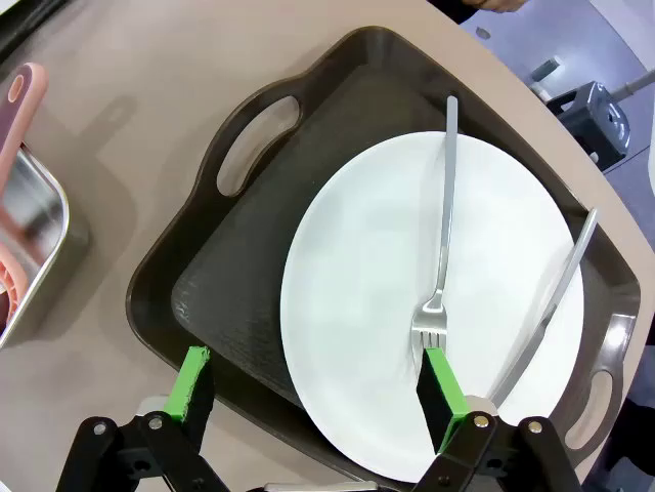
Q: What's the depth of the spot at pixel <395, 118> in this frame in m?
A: Roughly 0.271 m from the viewpoint.
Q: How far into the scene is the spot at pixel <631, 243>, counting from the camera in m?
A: Maybe 0.322 m.
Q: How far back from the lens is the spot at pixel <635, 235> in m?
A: The depth is 0.325 m.
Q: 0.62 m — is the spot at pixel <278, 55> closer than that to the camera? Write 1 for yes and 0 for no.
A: 1
